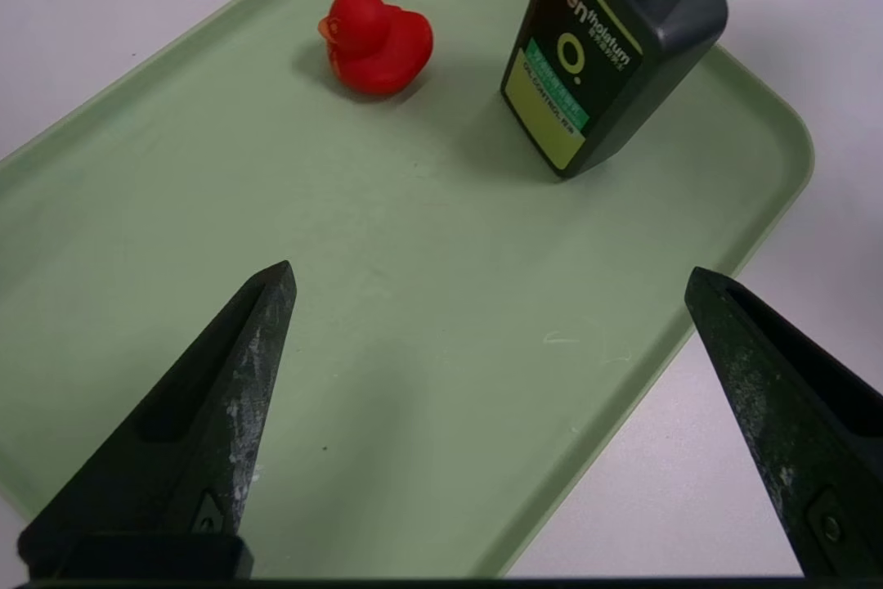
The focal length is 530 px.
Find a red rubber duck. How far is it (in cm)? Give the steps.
Position in the image: (378, 35)
Edges: (327, 47), (432, 47)
Apparent span = 432 − 327 = 105 px
True span ≈ 4.9 cm
Depth = focal length × true span ÷ apparent span = 530 × 4.9 ÷ 105 = 24.7 cm
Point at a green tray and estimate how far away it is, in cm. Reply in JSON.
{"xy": [490, 328], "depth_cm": 24.3}
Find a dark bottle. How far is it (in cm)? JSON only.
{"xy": [607, 51], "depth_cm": 19.1}
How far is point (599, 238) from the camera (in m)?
0.261
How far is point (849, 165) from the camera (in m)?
0.293
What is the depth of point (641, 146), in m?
0.276
